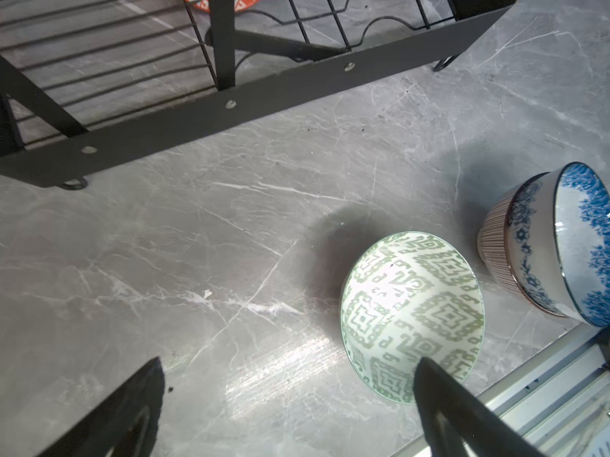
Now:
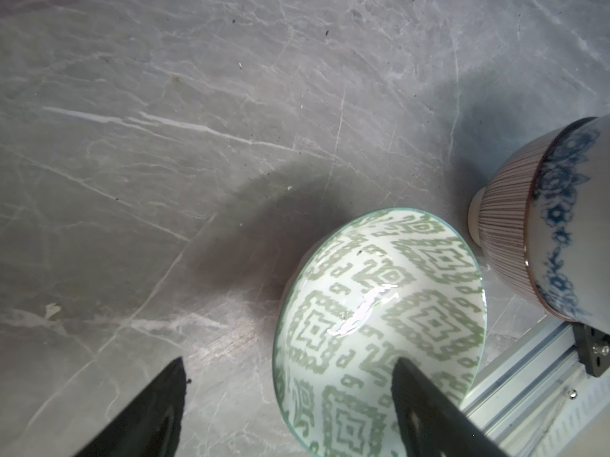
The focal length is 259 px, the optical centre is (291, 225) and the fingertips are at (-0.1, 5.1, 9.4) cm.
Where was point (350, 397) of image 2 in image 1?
[390, 366]
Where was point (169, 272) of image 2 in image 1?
[270, 275]
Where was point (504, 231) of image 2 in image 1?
[495, 249]
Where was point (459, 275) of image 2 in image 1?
[461, 278]
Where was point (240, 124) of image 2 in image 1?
[312, 186]
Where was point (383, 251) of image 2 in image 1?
[408, 265]
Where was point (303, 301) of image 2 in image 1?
[353, 297]
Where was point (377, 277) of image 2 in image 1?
[405, 284]
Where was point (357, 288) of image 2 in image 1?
[392, 292]
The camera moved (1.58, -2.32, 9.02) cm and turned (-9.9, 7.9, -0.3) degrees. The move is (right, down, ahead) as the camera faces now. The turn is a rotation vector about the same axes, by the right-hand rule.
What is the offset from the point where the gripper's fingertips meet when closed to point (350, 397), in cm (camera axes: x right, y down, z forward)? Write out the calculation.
Match in image 1: (390, 366)
Lens distortion: small
With the camera's turn undone = (390, 366) rotated by (9.9, -7.9, 0.3) degrees = (345, 309)
Shift in y = 309 - 397 = -88 px
Pixels from centre = 309 - 225 = 84 px
Depth = (focal length * move down - pixels from centre * move ahead) / shift = (259 * (-2.32) - 84 * 9.02) / (-88) = (-600.88 - 757.68) / (-88) = -1358.56 / (-88) = 15.4 cm
Right of the camera ≈ 3.6 cm
Down from the camera ≈ 9.6 cm
Offset = (right, down, depth) - fingertips = (3.6, 9.6, 15.4) - (-0.1, 5.1, 9.4) = (3.7, 4.5, 6.0) cm
Would closing now pinch that exact spot? no
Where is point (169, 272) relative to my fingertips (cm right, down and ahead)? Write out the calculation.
Match in image 1: (270, 275)
Lens distortion: small
With the camera's turn undone = (270, 275) rotated by (9.9, -7.9, 0.3) degrees = (234, 230)
Shift in x = 234 - 169 = 65 px
Pixels from centre = 234 - 291 = -57 px
Depth = (focal length * move right - pixels from centre * move ahead) / shift = (259 * 1.58 - (-57) * 9.02) / 65 = (409.22 - (-514.14)) / 65 = 923.36 / 65 = 14.2 cm
Right of the camera ≈ -6.7 cm
Down from the camera ≈ 2.4 cm
Offset = (right, down, depth) - fingertips = (-6.7, 2.4, 14.2) - (-0.1, 5.1, 9.4) = (-6.6, -2.7, 4.8) cm
Would closing now pinch that exact spot? no
